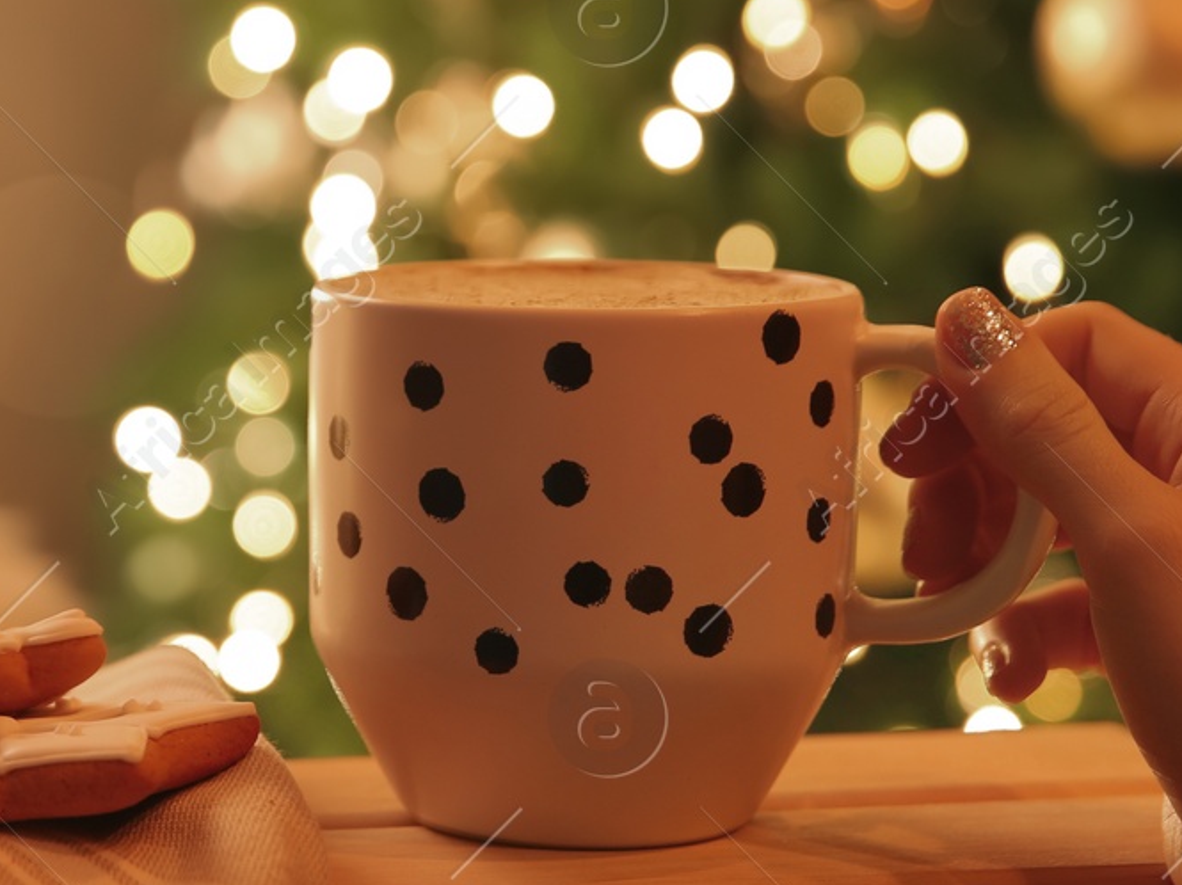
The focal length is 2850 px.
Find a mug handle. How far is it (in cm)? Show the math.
Pixel: (976, 585)
Endpoints: (907, 326), (957, 633)
Apparent size = sqrt((957 - 907)^2 + (633 - 326)^2) = 311 px
Real size ≈ 5.4 cm
Distance = focal length * real size / apparent size = 2850 * 5.4 / 311 = 49.5 cm
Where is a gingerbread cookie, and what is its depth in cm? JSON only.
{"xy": [20, 765], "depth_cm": 44.9}
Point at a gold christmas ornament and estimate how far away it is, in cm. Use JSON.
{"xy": [1158, 47], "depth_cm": 81.1}
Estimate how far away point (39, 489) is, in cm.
115.7
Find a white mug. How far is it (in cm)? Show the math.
Pixel: (598, 537)
Endpoints: (313, 537), (1047, 530)
Apparent size = sqrt((1047 - 313)^2 + (537 - 530)^2) = 734 px
Real size ≈ 12.1 cm
Distance = focal length * real size / apparent size = 2850 * 12.1 / 734 = 47.0 cm
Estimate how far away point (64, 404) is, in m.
1.158
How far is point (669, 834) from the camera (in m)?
0.484
